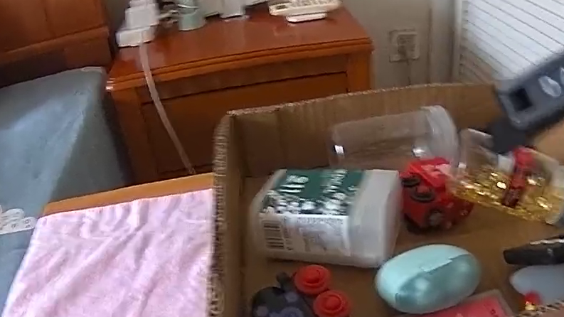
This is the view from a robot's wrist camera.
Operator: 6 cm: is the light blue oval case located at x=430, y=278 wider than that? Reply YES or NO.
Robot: NO.
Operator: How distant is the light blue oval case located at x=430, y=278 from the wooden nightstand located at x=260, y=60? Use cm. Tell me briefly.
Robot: roughly 70 cm
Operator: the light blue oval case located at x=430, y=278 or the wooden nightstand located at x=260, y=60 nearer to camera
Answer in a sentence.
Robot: The light blue oval case is closer.
